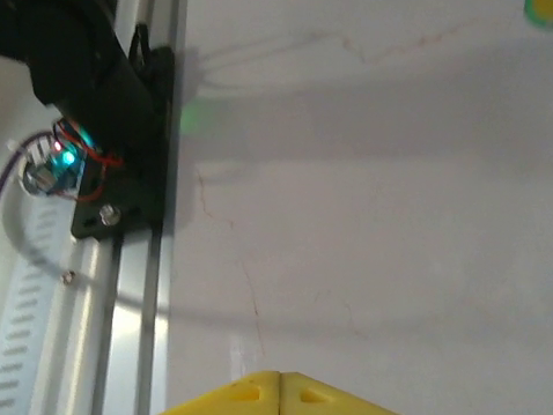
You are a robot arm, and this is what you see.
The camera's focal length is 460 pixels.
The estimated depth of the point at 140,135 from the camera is 33.9 cm.
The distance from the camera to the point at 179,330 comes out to 26.0 cm.
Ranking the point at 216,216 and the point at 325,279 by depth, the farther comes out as the point at 216,216.
